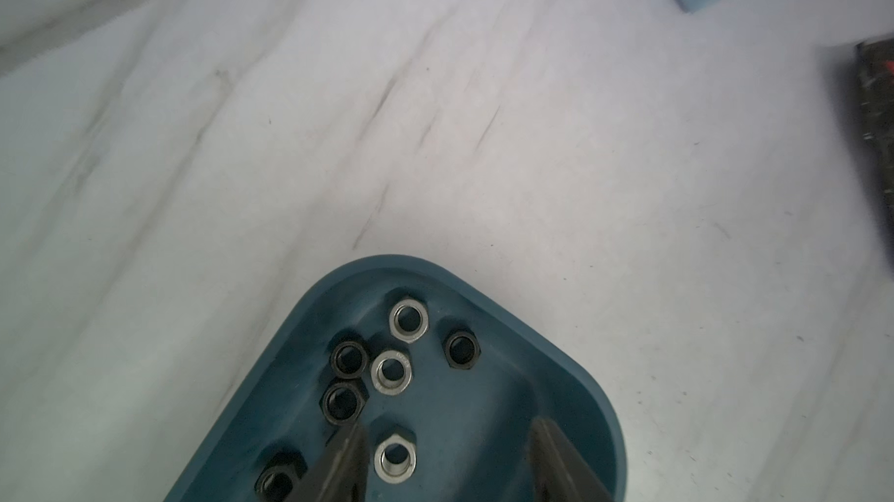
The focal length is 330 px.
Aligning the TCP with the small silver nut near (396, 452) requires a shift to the left.
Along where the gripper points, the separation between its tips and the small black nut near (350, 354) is 84 millimeters.
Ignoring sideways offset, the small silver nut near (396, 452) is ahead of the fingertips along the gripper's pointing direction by 61 millimeters.
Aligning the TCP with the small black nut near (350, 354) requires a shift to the left.
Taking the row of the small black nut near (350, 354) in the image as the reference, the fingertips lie below it.
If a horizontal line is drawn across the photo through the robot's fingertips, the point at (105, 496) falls below it.
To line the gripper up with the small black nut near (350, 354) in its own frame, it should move 52 millimeters left and 52 millimeters down.
